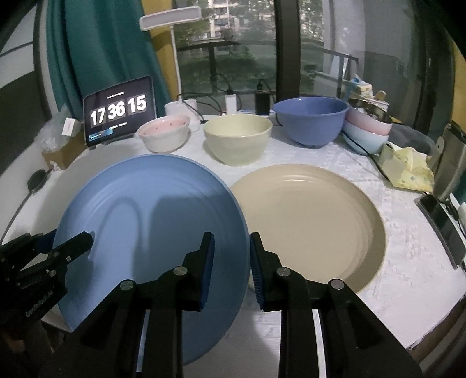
1. Does sliding the large blue plate located at 151,221 across to the pink-white bowl located at 164,136 bring it closer to the camera or take it farther from the camera?
farther
2. If the tablet clock is the reference, is the cream bowl located at 237,137 closer to the camera or farther away?
closer
3. Is the cream bowl located at 237,137 slimmer than 71 mm?
no
4. Which way along the image's horizontal axis does the pink-white bowl located at 164,136 need to go to meet the cream bowl located at 237,137? Reply with left or right.
right
5. The cream bowl located at 237,137 is the goal: which vertical direction on screen gets the beige plate located at 312,224 there?
up
6. Considering only horizontal position, should the blue bowl located at 312,119 be moved right or left to be centred in the frame?
left
